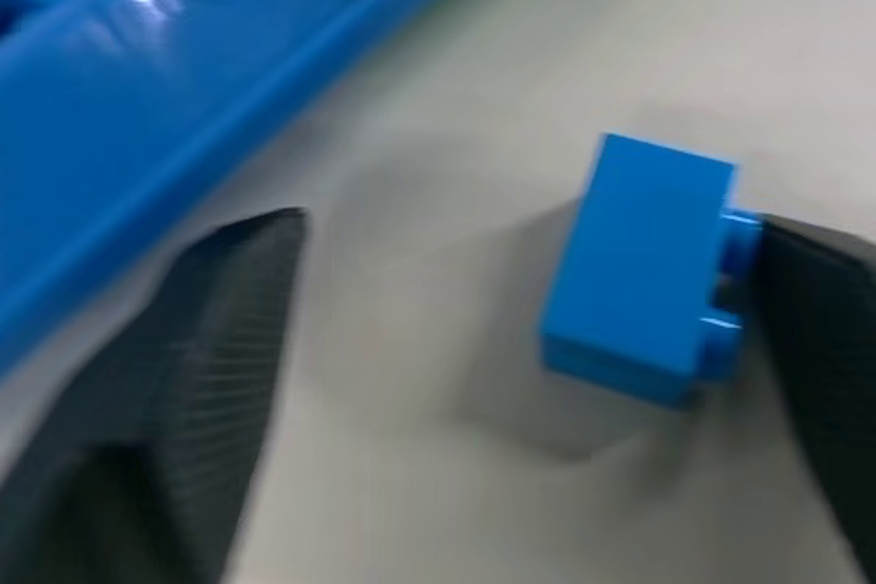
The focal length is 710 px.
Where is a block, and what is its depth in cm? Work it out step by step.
Pixel: (641, 266)
Edges: (623, 392), (685, 152)
Apparent size = sqrt((685 - 623)**2 + (392 - 152)**2) = 248 px
Physical size ~ 3.3 cm
Distance from the camera = focal length * physical size / apparent size = 710 * 3.3 / 248 = 9.4 cm
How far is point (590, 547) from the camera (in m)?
0.086
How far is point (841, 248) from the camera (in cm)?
8.0
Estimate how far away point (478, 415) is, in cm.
9.5
